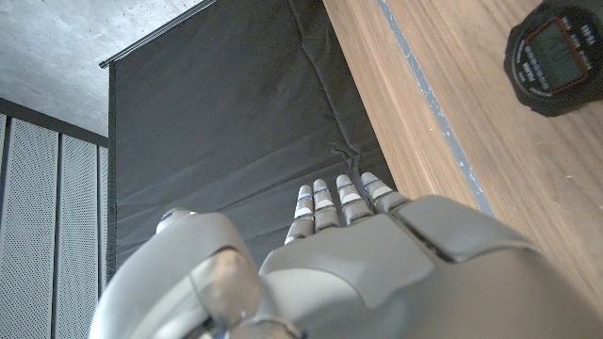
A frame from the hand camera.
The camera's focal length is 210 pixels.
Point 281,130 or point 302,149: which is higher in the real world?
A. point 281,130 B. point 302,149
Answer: A.
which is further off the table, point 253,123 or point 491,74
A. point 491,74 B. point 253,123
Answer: B.
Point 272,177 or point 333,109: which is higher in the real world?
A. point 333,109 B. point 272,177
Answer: B.
